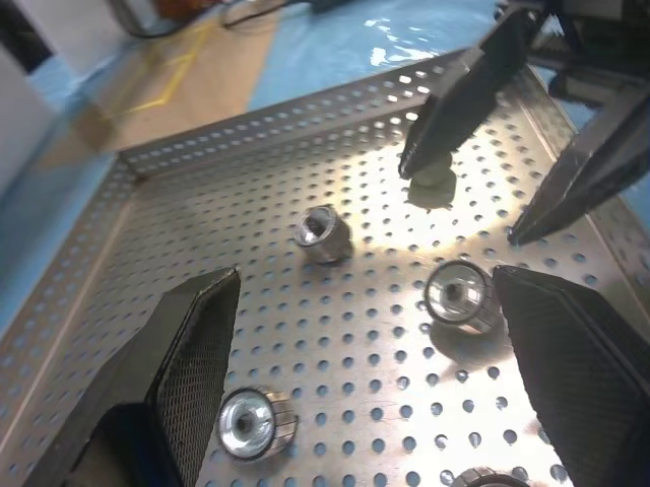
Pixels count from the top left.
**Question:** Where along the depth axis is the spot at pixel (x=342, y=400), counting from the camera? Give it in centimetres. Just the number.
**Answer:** 20.4

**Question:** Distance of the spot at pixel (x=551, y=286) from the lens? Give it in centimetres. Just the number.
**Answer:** 8.2

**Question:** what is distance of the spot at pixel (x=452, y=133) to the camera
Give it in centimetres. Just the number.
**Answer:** 15.3

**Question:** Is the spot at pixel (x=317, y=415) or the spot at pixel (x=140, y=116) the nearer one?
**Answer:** spot at pixel (x=317, y=415)

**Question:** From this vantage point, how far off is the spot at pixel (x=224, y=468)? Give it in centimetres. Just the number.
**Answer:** 20.3

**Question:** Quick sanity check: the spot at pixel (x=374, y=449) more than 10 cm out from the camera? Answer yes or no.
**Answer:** Yes.

